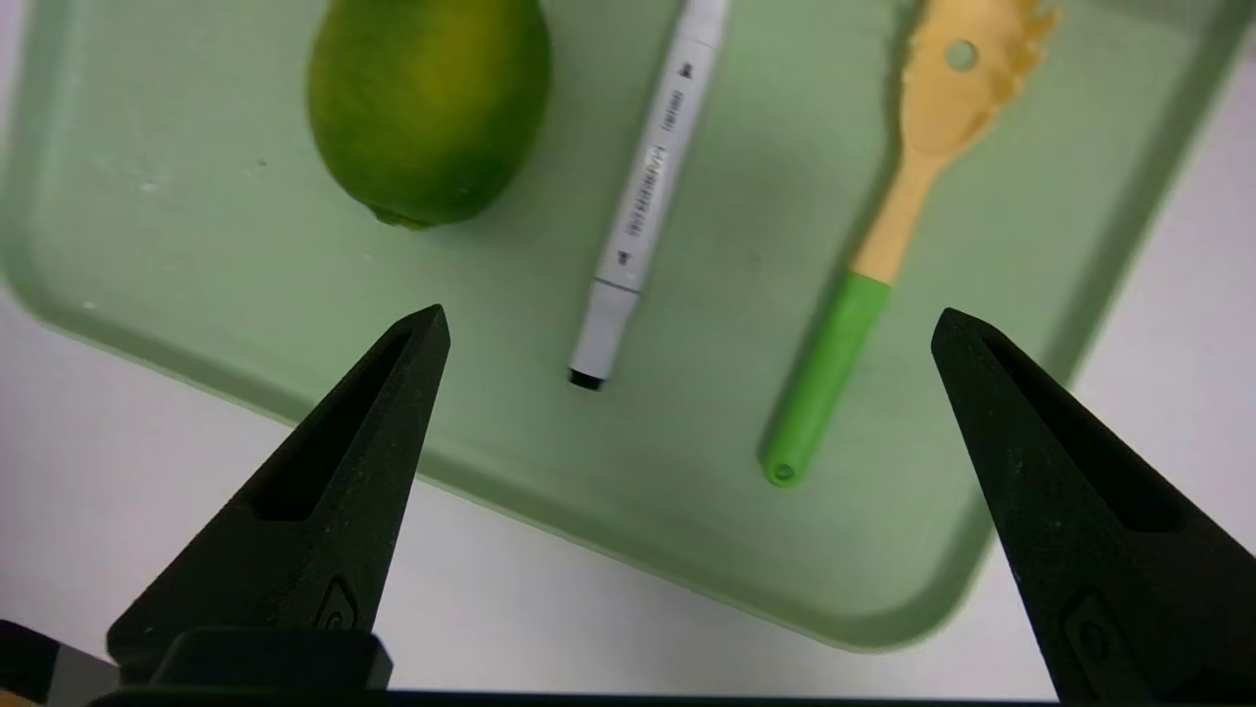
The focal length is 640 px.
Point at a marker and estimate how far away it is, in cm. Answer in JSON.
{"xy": [648, 188], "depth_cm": 20.5}
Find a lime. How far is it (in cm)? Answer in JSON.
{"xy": [427, 104], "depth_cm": 16.5}
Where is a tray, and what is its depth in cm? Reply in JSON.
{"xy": [147, 244], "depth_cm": 24.3}
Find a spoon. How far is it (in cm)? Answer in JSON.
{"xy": [912, 176], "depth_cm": 19.9}
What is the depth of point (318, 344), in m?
0.241
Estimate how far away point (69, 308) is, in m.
0.248
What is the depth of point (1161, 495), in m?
0.077
